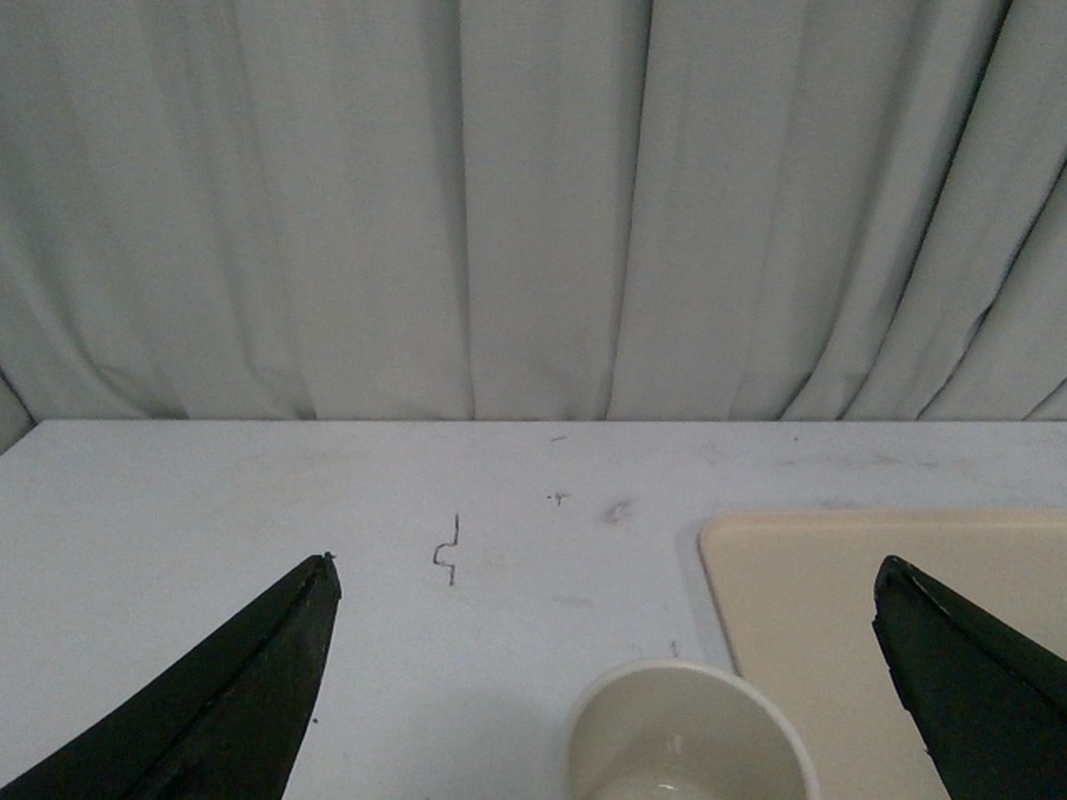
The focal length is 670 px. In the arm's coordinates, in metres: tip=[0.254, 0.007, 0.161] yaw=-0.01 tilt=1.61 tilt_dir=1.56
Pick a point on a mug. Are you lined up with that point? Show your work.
Mug: pixel (687, 734)
Going straight down, the gripper lands: below the image
Gap right in the image: about 0.068 m
Gap up in the image: about 0.119 m
Image right, in the arm's axes = (cos(yaw), sin(yaw)) = (cos(-0.01), sin(-0.01)) = (1.000, -0.010)
Image up, in the arm's axes = (-sin(yaw), cos(yaw)) = (0.010, 1.000)
Move = gap right * image right + gap up * image up = 0.068 * (1.000, -0.010) + 0.119 * (0.010, 1.000) = (0.069, 0.118) m
New position = tip + move = (0.254, 0.007) + (0.069, 0.118) = (0.323, 0.125) m
Distance to move = sqrt(0.069^2 + 0.118^2) = 0.137 m
Lined up (within 0.02 m)? 0.137 >= 0.02, so no
